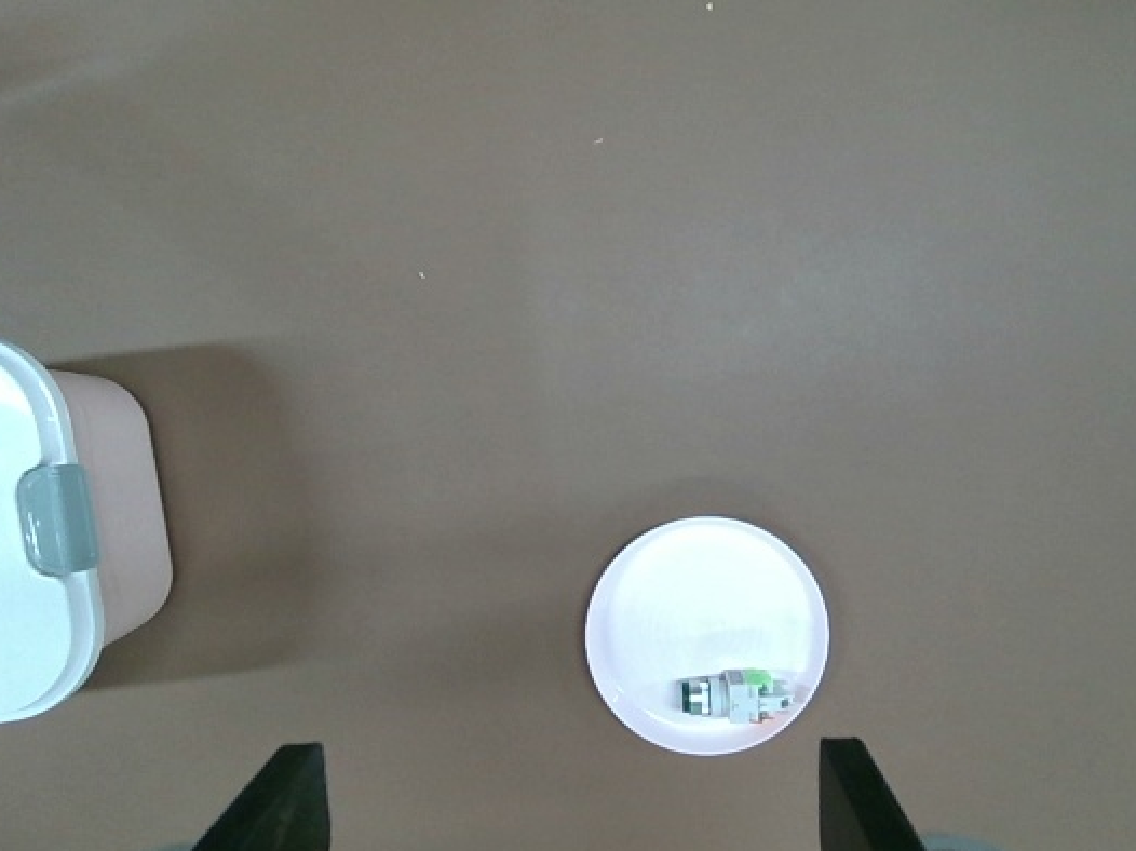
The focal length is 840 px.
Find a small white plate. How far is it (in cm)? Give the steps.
Location: (707, 595)
Edge pixels: (640, 735), (773, 535)
Apparent size = √((773 - 640)² + (735 - 535)²) = 240 px
Actual size ≈ 18.4 cm
Depth = focal length × actual size / apparent size = 840 × 18.4 / 240 = 64.4 cm
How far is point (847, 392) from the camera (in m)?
0.634
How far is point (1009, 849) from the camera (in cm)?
65.6
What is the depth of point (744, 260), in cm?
62.7
